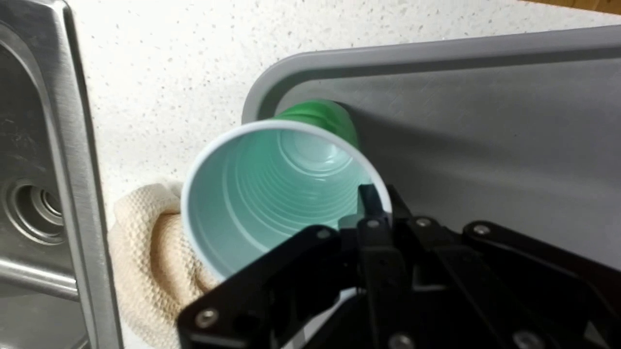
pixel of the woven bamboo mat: Not in view.
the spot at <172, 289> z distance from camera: 11 inches.
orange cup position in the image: Orange cup not found.
